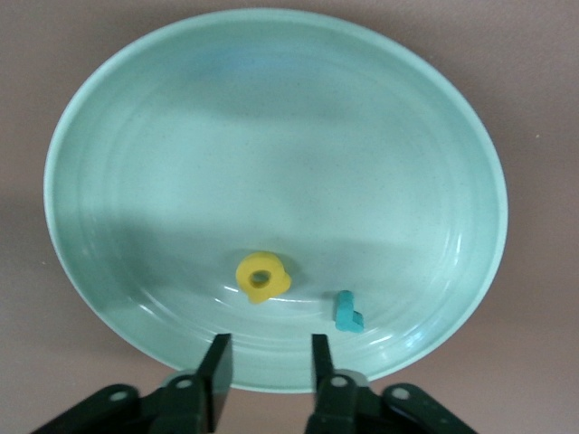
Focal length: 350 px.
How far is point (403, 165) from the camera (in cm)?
15.1
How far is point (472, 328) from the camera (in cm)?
21.2
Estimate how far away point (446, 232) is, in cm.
16.2
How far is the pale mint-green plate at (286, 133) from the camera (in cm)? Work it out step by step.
Actual span ≈ 18.5 cm
Opposite edges: (56, 131), (496, 267)
Span in pixels = √((496 − 56)² + (267 − 131)²) = 461 px
Depth = focal length × actual span ÷ span in pixels = 350 × 18.5 ÷ 461 = 14.0 cm
